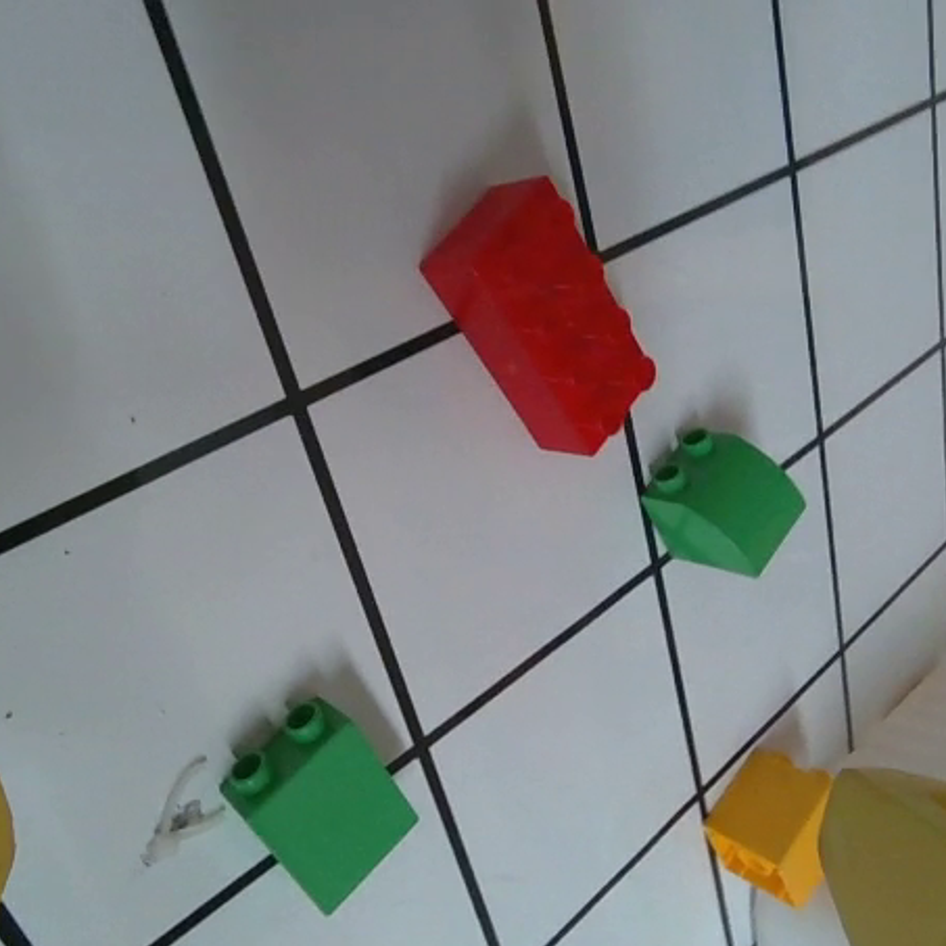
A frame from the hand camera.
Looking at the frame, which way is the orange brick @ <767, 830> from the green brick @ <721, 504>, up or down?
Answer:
down
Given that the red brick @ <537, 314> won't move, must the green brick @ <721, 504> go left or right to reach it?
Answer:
left
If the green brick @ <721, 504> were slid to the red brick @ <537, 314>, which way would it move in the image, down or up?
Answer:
up
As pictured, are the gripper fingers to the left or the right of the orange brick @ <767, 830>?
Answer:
left
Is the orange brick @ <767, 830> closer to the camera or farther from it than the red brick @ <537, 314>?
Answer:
farther
